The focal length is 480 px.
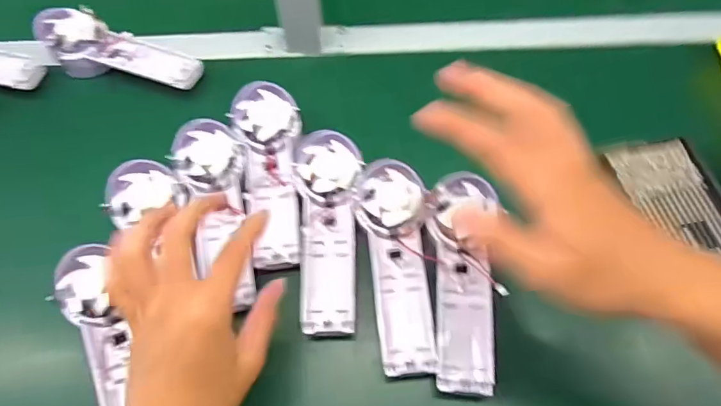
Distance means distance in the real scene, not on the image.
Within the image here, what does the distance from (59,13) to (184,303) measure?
1.372ft

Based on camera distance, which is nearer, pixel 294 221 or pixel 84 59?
pixel 294 221

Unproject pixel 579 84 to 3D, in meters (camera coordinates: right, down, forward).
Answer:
(0.288, -0.157, 0.631)

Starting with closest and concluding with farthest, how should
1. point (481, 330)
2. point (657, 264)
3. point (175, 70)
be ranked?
point (657, 264)
point (481, 330)
point (175, 70)

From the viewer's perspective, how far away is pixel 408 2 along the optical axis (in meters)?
1.076

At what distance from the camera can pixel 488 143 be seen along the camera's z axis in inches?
10.50

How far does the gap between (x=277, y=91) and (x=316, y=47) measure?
106 millimetres

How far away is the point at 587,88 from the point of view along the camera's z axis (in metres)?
0.621

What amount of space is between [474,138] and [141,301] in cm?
22.8

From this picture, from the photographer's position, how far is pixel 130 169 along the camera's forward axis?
42.8 cm

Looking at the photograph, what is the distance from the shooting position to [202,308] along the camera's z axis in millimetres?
295

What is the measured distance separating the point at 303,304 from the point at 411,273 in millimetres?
96

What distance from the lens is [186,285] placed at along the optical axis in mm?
299

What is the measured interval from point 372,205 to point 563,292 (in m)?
0.189

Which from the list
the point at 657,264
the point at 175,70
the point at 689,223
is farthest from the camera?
the point at 175,70

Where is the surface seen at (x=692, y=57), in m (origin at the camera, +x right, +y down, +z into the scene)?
(0.365, -0.160, 0.525)

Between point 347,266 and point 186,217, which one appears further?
point 347,266

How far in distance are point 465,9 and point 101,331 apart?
0.963m

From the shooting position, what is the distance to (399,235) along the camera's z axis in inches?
16.58

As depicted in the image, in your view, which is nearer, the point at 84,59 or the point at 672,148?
the point at 672,148

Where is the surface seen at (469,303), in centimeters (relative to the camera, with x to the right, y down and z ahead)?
(9.0, 8.3, 39.5)

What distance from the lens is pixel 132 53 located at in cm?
53.4

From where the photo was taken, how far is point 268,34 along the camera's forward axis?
1.867 ft
